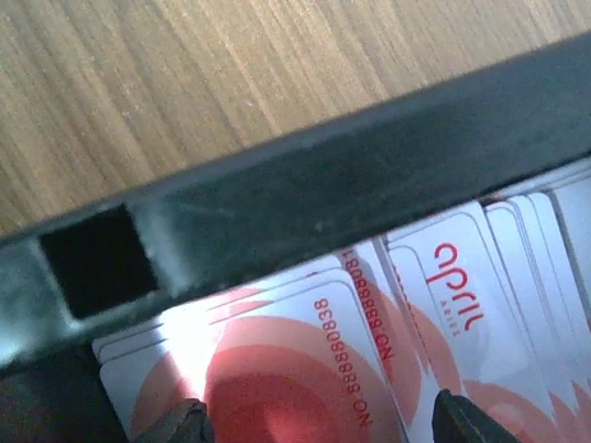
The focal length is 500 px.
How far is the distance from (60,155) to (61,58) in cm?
2.1

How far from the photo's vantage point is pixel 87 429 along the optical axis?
0.294ft

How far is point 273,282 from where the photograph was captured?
0.318 feet

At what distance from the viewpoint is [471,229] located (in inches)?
4.01

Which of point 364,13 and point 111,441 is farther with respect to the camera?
point 364,13

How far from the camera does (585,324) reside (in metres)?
0.107

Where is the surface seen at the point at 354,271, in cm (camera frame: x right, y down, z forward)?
(1.2, 1.0, 9.8)

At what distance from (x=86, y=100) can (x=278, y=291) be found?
2.37 inches

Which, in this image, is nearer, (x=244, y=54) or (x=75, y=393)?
(x=75, y=393)

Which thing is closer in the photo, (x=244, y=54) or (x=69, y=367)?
(x=69, y=367)

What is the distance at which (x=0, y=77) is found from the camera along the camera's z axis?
0.365 feet

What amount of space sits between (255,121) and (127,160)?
0.030 meters

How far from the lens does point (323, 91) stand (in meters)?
0.116

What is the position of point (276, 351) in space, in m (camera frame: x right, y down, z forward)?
(-0.004, 0.026, 0.097)

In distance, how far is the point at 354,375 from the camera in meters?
0.098

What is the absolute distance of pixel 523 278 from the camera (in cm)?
10.5

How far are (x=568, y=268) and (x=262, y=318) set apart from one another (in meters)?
0.069

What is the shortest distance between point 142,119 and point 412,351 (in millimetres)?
77

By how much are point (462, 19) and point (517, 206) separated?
4.7cm

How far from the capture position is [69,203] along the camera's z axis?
11.2cm

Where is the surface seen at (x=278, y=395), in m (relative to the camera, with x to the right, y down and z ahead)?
(-0.003, 0.035, 0.098)
